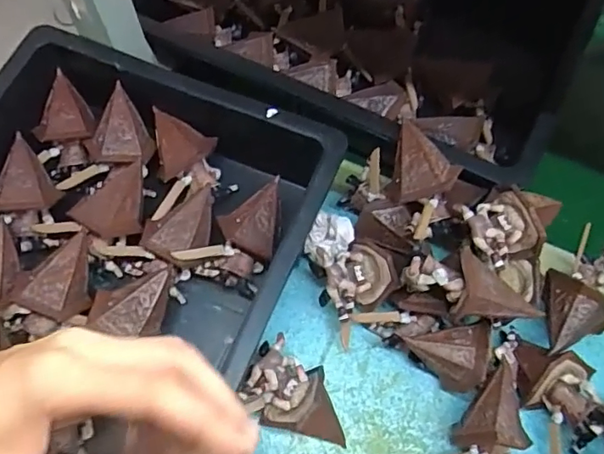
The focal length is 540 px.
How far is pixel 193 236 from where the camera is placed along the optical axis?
0.47 metres

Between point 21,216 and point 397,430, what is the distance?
382 mm

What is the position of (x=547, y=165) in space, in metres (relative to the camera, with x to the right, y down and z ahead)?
(0.252, -0.064, 0.556)

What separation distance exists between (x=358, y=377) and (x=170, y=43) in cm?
37.2

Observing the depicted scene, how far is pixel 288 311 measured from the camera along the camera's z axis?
1.645 feet

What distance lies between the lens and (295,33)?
1.958 feet

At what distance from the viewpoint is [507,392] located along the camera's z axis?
1.403ft

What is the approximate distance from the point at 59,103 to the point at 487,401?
0.46m

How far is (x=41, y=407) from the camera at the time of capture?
0.21 m

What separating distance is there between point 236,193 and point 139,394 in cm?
33.3

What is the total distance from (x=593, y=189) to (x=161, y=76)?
435 mm

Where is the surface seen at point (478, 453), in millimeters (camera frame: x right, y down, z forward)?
(138, 178, 426)

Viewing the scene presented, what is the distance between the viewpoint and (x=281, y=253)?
0.43 meters

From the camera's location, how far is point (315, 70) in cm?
56.2

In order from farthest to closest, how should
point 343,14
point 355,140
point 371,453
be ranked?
point 343,14
point 355,140
point 371,453

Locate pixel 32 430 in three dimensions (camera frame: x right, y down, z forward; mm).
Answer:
(-105, 80, 212)

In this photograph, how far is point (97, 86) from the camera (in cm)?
57.2

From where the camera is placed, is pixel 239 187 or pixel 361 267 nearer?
pixel 361 267

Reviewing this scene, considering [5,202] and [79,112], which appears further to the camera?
[79,112]

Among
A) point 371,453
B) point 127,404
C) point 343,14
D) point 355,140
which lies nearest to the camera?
point 127,404

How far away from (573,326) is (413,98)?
0.883 feet

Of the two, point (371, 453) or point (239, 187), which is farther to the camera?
point (239, 187)

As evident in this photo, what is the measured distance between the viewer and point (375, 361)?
0.49 meters
